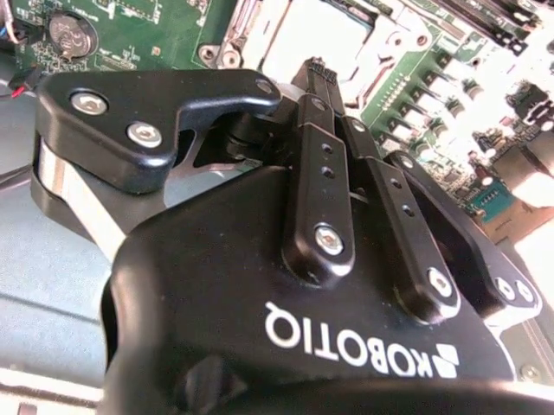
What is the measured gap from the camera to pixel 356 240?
0.078 meters

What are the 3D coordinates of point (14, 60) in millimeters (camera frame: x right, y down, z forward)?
(-150, -84, 195)

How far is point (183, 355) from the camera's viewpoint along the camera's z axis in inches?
1.82

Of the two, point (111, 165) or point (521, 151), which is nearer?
point (111, 165)

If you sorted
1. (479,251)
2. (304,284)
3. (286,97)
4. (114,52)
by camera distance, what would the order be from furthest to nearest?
(114,52), (286,97), (479,251), (304,284)

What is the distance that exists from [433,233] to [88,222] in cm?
9.0

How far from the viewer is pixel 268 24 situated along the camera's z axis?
16.3 cm

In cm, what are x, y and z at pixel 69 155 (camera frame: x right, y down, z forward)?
(-4.2, -1.0, 6.9)

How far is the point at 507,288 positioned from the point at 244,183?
70 mm

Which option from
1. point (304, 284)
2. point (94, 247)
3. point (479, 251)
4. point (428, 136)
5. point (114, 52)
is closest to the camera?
point (304, 284)

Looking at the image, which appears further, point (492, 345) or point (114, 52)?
point (114, 52)

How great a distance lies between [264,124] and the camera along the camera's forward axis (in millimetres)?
104

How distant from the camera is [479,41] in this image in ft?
0.554

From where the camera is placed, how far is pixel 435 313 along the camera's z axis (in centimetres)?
6.5

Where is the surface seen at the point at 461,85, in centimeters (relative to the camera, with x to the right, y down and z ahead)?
(10.0, -6.6, 18.4)

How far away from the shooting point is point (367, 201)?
3.60 inches

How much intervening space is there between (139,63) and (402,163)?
15.1cm

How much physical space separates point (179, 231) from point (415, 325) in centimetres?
4.8

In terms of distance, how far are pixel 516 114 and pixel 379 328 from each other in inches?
7.48

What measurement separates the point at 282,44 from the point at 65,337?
0.156 metres

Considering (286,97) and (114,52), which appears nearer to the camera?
(286,97)

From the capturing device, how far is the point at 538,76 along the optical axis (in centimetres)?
17.9

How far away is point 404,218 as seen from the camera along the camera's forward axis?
8.2cm
